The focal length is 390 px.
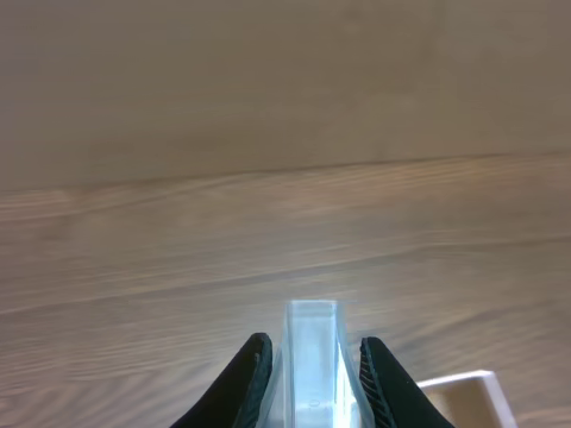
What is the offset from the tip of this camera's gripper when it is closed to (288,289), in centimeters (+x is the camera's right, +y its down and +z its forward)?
(-0.3, 5.8, 37.9)

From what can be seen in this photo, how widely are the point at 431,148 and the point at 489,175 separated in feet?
0.387

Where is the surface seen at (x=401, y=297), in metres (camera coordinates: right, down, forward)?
(0.147, 0.106, 0.476)

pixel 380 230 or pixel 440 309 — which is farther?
pixel 380 230

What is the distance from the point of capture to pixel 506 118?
55.2 cm

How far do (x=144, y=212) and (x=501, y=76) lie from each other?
1.642 feet

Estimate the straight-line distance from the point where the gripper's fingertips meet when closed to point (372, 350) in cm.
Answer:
1.7

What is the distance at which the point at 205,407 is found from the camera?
62 mm

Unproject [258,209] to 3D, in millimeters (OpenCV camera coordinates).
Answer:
(-35, -6, 536)

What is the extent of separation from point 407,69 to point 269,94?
16.8 cm

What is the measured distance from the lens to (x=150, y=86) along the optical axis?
41.6 cm

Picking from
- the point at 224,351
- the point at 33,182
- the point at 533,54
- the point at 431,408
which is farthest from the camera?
the point at 33,182

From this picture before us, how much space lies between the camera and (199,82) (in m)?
0.423

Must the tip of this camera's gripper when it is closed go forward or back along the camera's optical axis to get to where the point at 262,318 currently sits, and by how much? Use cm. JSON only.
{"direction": "forward", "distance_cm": 35.7}

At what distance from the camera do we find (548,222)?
560mm

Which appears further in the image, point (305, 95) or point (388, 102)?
point (388, 102)

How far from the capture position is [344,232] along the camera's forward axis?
52.5 cm

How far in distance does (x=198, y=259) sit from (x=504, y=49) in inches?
17.97

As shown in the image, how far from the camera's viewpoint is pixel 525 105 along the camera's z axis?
0.536 metres

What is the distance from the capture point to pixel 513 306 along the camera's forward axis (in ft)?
1.569

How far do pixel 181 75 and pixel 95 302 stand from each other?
0.267 metres

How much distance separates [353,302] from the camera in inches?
18.50

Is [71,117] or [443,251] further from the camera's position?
[443,251]

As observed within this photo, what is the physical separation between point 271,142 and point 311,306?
0.717 feet

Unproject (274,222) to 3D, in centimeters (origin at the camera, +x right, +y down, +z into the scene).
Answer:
(-1.4, 1.2, 52.6)

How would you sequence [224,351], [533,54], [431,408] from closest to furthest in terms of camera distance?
[431,408] → [224,351] → [533,54]

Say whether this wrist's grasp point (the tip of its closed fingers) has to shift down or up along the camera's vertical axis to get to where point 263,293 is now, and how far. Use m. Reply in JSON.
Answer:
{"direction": "down", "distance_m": 0.061}
